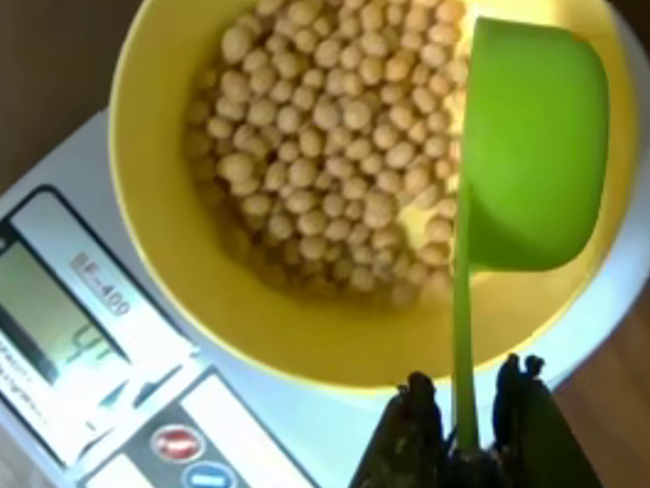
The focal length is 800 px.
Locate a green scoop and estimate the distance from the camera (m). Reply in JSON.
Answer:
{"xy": [533, 148], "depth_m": 0.119}

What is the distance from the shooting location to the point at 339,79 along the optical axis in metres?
0.209

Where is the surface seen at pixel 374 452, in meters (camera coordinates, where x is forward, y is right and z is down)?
(0.085, 0.005, 0.021)

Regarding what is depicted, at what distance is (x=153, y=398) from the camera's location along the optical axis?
0.251m

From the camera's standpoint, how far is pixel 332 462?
0.245 m

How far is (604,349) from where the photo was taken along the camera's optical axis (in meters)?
0.259

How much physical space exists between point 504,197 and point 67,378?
17.5 centimetres

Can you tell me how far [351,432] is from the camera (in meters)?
0.243

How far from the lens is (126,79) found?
0.600 ft

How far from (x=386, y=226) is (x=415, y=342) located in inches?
1.31

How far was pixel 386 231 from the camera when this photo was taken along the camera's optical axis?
0.706 feet

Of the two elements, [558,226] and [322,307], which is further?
[322,307]

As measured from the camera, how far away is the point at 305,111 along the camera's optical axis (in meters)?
0.209

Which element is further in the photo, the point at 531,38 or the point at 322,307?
the point at 322,307

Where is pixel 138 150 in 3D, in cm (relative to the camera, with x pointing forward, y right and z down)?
(18.8, -4.1, -2.2)

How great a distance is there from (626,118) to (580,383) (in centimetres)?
11.7

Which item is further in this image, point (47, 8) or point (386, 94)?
point (47, 8)

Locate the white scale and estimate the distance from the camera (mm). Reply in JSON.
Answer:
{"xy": [84, 369], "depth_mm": 252}

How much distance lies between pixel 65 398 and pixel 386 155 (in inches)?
4.81
